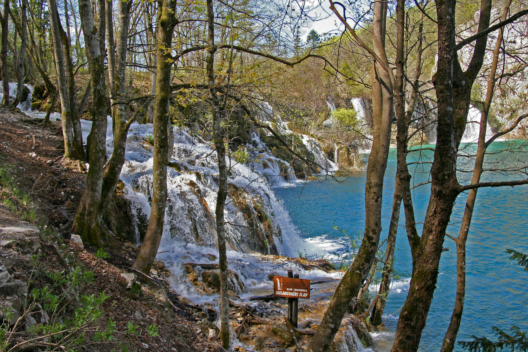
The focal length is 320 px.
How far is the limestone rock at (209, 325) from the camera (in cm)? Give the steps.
Endpoints: (198, 321), (217, 334)
Physical span: about 33.6 cm
Apparent span = sqrt((217 - 198)^2 + (334 - 321)^2) = 23 px
Depth = focal length * physical span / apparent span = 320 * 33.6 / 23 = 467.5 cm
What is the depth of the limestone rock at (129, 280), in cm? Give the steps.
Endpoints: (120, 275), (136, 275)
Physical span: about 22.3 cm
Apparent span = 136 - 120 = 16 px
Depth = focal length * physical span / apparent span = 320 * 22.3 / 16 = 446.0 cm
